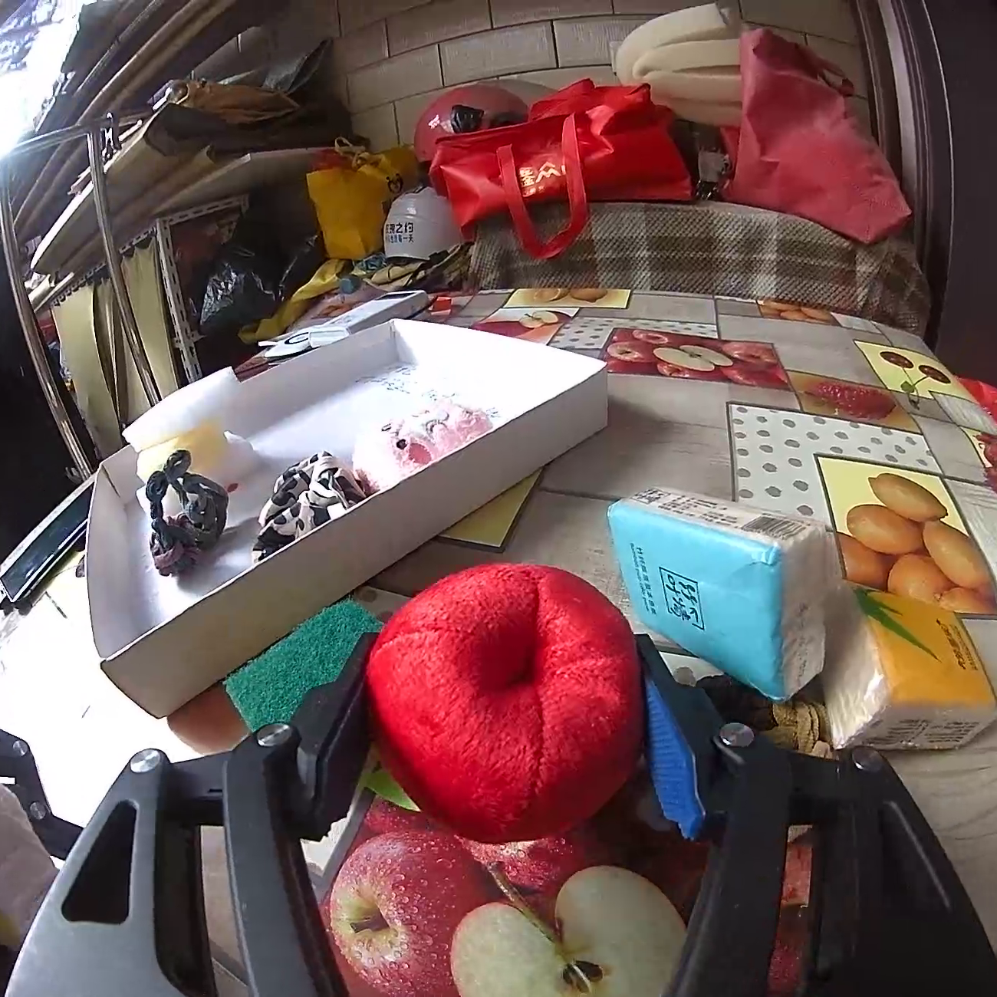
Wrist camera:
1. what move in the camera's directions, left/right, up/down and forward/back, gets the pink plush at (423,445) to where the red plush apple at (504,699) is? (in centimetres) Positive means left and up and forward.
-3.8, -6.9, -12.9
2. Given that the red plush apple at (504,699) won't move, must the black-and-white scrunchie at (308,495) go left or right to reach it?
right
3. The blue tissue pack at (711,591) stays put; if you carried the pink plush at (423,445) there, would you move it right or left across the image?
right
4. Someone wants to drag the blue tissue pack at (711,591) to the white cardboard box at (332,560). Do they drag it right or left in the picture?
left
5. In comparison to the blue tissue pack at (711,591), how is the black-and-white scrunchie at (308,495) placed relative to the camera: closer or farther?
farther
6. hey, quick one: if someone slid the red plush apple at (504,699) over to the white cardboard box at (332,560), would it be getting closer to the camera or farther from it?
farther
